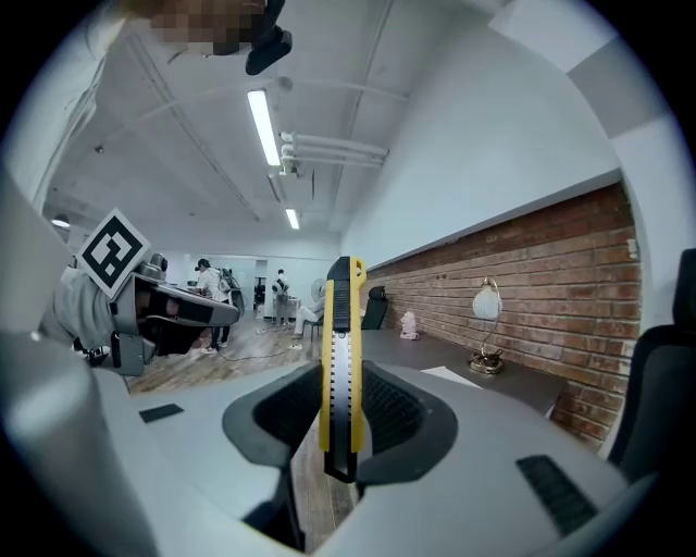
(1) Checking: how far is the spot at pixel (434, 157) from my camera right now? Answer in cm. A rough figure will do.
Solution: 93 centimeters
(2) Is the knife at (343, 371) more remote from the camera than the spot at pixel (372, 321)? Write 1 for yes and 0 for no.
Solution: 0
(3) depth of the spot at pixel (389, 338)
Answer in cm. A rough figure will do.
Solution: 108 centimeters
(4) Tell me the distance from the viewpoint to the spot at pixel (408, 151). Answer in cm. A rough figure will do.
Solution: 128 centimeters
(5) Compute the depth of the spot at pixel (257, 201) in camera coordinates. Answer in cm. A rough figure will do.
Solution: 376 centimeters
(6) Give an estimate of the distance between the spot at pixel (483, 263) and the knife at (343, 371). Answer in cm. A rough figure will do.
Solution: 102 centimeters
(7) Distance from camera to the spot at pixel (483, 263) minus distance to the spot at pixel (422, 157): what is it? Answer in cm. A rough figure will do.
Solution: -32 centimeters
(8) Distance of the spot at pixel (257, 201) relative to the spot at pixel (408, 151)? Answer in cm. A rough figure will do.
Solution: 391 centimeters
